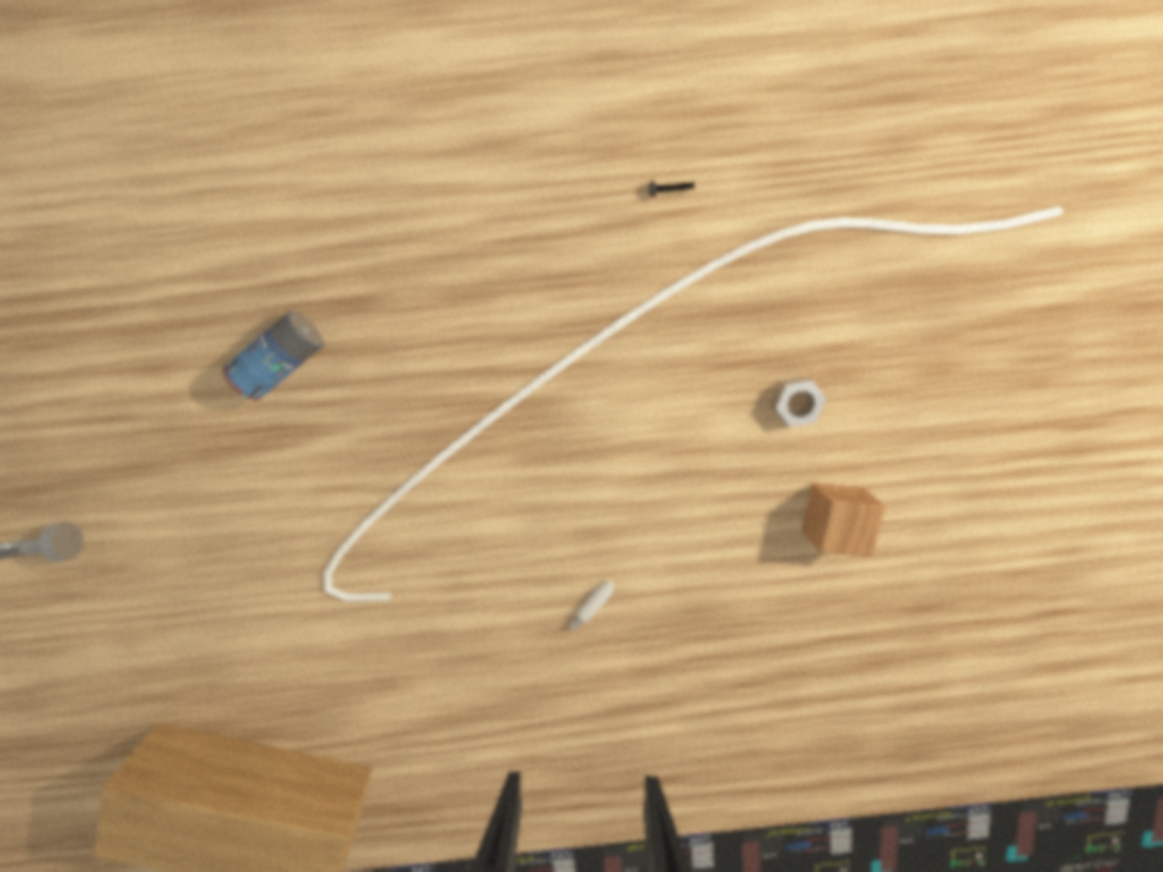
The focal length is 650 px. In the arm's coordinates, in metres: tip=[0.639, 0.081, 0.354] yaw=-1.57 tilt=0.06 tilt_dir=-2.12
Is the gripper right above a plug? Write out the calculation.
Plug: pixel (593, 602)
Where the gripper would land: (568, 431)
Gap right in the picture: about 0.018 m
Gap up in the picture: about -0.113 m
Picture right, in the arm's axes = (cos(yaw), sin(yaw)) = (cos(-1.57), sin(-1.57)) = (0.001, -1.000)
Picture up, in the arm's axes = (-sin(yaw), cos(yaw)) = (1.000, 0.001)
Move = gap right * picture right + gap up * picture up = 0.018 * (0.001, -1.000) + (-0.113) * (1.000, 0.001) = (-0.113, -0.018) m
Goal = tip + move = (0.639, 0.081) + (-0.113, -0.018) = (0.526, 0.063) m
Length of the move = sqrt((-0.113)^2 + (-0.018)^2) = 0.114 m
Lined up (within 0.02 m)? 0.114 >= 0.02, so no
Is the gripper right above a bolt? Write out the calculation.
Bolt: pixel (668, 187)
Where the gripper would land: (568, 431)
Gap right in the picture: about 0.053 m
Gap up in the picture: about 0.141 m
Picture right, in the arm's axes = (cos(yaw), sin(yaw)) = (cos(-1.57), sin(-1.57)) = (0.001, -1.000)
Picture up, in the arm's axes = (-sin(yaw), cos(yaw)) = (1.000, 0.001)
Move = gap right * picture right + gap up * picture up = 0.053 * (0.001, -1.000) + 0.141 * (1.000, 0.001) = (0.141, -0.053) m
Goal = tip + move = (0.639, 0.081) + (0.141, -0.053) = (0.780, 0.028) m
Length of the move = sqrt(0.141^2 + (-0.053)^2) = 0.151 m
Lined up (within 0.02 m)? 0.151 >= 0.02, so no
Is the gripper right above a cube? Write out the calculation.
Cube: pixel (843, 518)
Where the gripper would land: (568, 431)
Gap right in the picture: about 0.163 m
Gap up in the picture: about -0.042 m
Picture right, in the arm's axes = (cos(yaw), sin(yaw)) = (cos(-1.57), sin(-1.57)) = (0.001, -1.000)
Picture up, in the arm's axes = (-sin(yaw), cos(yaw)) = (1.000, 0.001)
Move = gap right * picture right + gap up * picture up = 0.163 * (0.001, -1.000) + (-0.042) * (1.000, 0.001) = (-0.042, -0.163) m
Goal = tip + move = (0.639, 0.081) + (-0.042, -0.163) = (0.597, -0.082) m
Length of the move = sqrt((-0.042)^2 + (-0.163)^2) = 0.168 m
Lined up (within 0.02 m)? 0.168 >= 0.02, so no
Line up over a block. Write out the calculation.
Block: pixel (228, 807)
Where the gripper would land: (568, 431)
Gap right in the picture: about -0.210 m
Gap up in the picture: about -0.230 m
Picture right, in the arm's axes = (cos(yaw), sin(yaw)) = (cos(-1.57), sin(-1.57)) = (0.001, -1.000)
Picture up, in the arm's axes = (-sin(yaw), cos(yaw)) = (1.000, 0.001)
Move = gap right * picture right + gap up * picture up = -0.210 * (0.001, -1.000) + (-0.230) * (1.000, 0.001) = (-0.230, 0.210) m
Goal = tip + move = (0.639, 0.081) + (-0.230, 0.210) = (0.409, 0.291) m
Length of the move = sqrt((-0.230)^2 + 0.210^2) = 0.311 m
Lined up before moving (within 0.02 m)? 0.311 >= 0.02, so no
